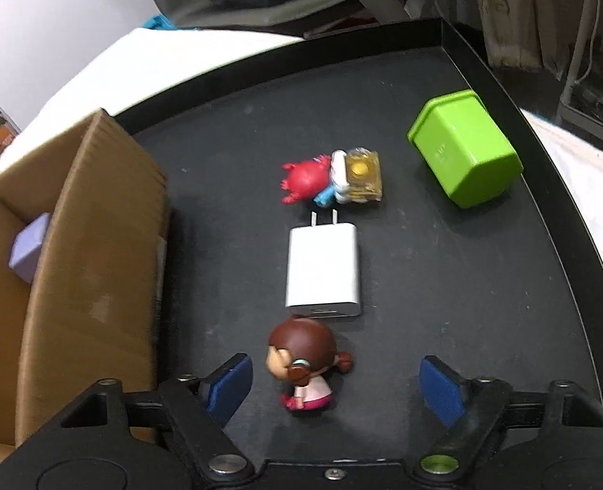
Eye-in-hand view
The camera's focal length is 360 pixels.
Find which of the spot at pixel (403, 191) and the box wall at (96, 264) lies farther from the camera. The spot at pixel (403, 191)
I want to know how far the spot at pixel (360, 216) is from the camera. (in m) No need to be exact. 0.21 m
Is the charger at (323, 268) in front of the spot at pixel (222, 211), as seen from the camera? Yes
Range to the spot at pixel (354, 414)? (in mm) 157 mm
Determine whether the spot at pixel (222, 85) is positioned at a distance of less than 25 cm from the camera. No
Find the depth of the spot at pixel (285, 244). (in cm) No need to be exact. 22 cm
